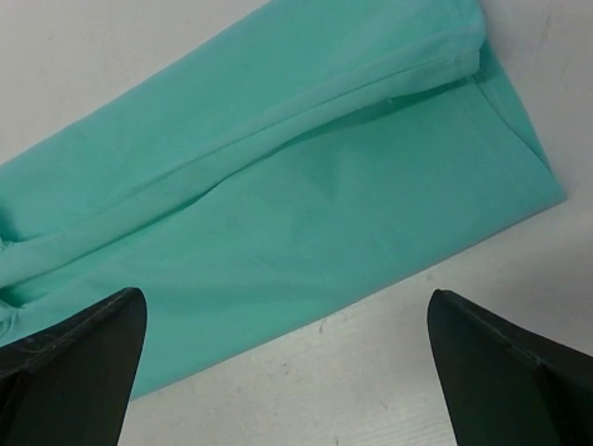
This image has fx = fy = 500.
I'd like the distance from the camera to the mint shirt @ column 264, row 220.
approx. 32.9 centimetres
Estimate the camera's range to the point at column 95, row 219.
approx. 36.8 centimetres
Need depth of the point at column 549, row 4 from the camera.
approx. 28.3 centimetres
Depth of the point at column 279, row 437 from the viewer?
approx. 31.9 centimetres
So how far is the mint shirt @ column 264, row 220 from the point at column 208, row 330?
approx. 8.5 centimetres
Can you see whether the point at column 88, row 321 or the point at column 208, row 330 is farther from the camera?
the point at column 208, row 330
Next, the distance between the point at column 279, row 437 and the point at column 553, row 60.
approx. 28.0 centimetres
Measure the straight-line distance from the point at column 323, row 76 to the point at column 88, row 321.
approx. 25.0 centimetres
